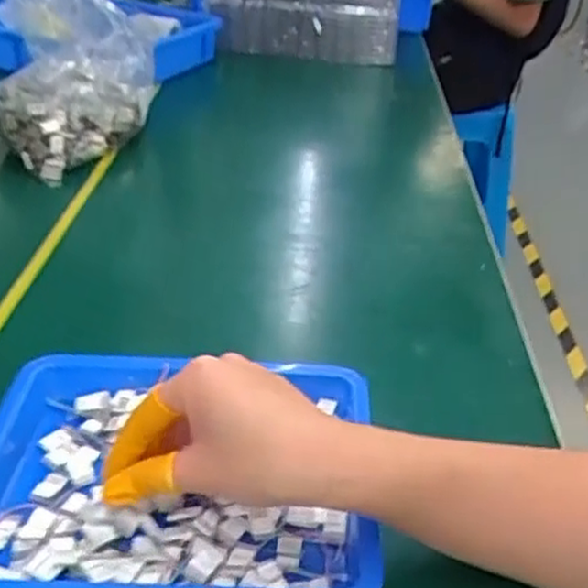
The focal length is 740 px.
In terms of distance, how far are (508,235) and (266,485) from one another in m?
1.91

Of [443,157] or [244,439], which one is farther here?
[443,157]

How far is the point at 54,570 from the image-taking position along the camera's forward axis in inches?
14.24

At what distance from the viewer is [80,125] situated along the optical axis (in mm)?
780

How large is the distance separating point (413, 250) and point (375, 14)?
0.60 metres

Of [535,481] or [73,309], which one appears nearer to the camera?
[535,481]

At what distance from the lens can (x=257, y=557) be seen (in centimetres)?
38.5

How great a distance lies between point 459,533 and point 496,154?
162.3 centimetres

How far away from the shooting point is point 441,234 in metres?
0.68

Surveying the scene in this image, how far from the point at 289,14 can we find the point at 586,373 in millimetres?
1101

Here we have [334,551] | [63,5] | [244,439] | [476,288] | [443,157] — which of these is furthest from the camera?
[443,157]

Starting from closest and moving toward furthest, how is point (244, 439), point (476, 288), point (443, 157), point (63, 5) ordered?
point (244, 439), point (476, 288), point (63, 5), point (443, 157)

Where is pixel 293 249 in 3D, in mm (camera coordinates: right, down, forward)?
(0, -39, 653)

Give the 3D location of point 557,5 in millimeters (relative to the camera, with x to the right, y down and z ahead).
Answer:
(569, -624, 1564)

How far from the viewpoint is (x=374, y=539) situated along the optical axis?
0.38m

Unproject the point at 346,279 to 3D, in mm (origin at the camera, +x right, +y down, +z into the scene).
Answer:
(44, -12, 617)

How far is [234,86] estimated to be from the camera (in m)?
0.96

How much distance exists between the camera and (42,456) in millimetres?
433

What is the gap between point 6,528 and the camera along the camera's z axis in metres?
0.39

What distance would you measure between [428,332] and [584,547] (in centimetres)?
24.1

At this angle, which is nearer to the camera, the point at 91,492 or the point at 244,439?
the point at 244,439

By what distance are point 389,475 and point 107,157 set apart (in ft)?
1.92

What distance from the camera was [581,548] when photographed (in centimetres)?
35.5
